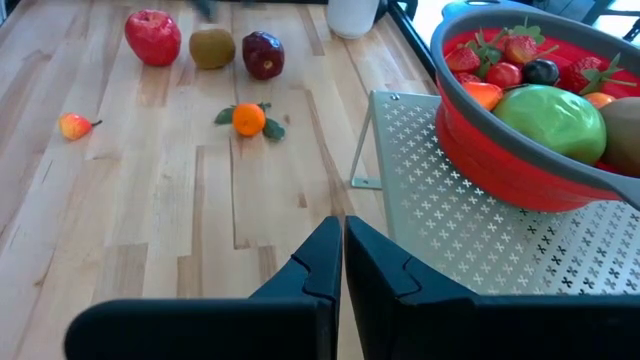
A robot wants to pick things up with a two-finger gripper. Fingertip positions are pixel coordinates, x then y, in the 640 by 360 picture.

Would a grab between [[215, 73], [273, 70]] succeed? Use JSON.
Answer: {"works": false, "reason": "slips"}

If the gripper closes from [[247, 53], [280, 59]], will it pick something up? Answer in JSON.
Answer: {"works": false, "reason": "too_narrow"}

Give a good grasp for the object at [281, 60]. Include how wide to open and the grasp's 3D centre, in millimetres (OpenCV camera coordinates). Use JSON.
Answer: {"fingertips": [[237, 51], [289, 61]], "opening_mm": 84, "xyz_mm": [-85, -194, 515]}

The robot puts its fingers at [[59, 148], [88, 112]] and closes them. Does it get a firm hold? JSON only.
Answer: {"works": true}

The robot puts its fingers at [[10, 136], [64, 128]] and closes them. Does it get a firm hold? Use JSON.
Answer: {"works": false, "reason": "finger_hits_object"}

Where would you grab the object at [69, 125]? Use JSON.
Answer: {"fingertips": [[69, 147], [82, 114]]}

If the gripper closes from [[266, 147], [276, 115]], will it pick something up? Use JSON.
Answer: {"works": false, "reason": "slips"}

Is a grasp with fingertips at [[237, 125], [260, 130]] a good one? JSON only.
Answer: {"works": false, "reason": "too_narrow"}

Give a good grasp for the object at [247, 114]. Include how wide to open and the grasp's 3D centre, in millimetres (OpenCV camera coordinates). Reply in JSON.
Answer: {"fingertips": [[220, 122], [277, 133]], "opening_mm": 79, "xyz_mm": [-94, -69, 444]}

